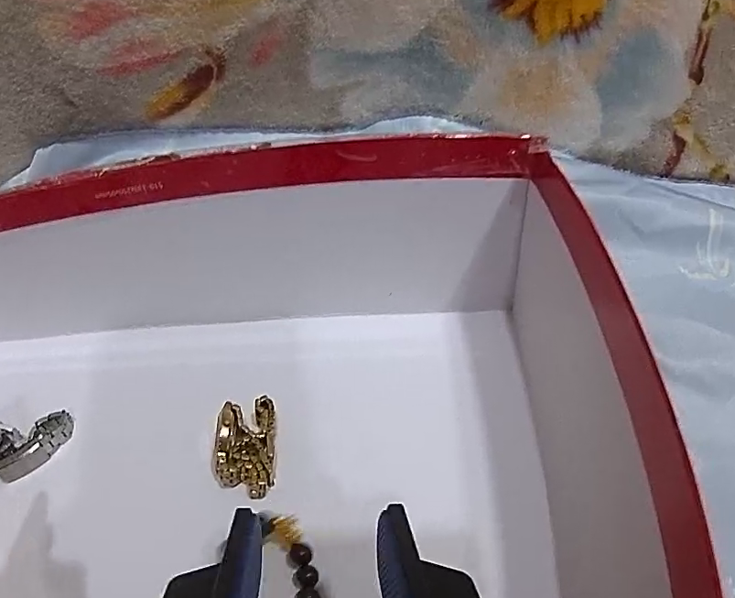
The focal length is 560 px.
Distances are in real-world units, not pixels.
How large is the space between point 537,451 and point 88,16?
0.291 m

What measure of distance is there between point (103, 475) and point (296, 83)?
0.216 meters

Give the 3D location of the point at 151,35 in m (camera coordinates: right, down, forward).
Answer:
(-0.105, -0.139, 0.254)

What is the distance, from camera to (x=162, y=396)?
0.233m

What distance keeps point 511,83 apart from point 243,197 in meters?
0.160

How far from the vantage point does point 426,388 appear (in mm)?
229

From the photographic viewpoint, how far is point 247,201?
0.712ft

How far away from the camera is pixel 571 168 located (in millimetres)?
282

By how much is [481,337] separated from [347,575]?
119 millimetres

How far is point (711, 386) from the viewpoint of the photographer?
0.744ft

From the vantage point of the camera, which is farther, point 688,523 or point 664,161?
point 664,161

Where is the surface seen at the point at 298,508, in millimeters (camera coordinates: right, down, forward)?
(-24, 75, 192)

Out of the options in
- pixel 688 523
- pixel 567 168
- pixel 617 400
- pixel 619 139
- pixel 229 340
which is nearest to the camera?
pixel 688 523

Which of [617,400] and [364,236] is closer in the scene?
[617,400]

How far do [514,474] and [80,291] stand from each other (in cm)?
21.0

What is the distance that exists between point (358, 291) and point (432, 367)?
0.152ft

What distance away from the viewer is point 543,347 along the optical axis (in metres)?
0.205

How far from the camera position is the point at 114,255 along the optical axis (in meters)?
0.233

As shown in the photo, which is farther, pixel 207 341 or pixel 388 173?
pixel 207 341

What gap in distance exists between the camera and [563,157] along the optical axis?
0.988 ft

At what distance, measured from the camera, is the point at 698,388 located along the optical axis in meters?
0.227

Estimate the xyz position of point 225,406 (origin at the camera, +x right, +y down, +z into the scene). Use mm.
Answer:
(-54, 40, 208)

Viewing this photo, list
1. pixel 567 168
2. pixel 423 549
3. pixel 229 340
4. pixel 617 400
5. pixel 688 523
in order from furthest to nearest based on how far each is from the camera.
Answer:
1. pixel 567 168
2. pixel 229 340
3. pixel 423 549
4. pixel 617 400
5. pixel 688 523
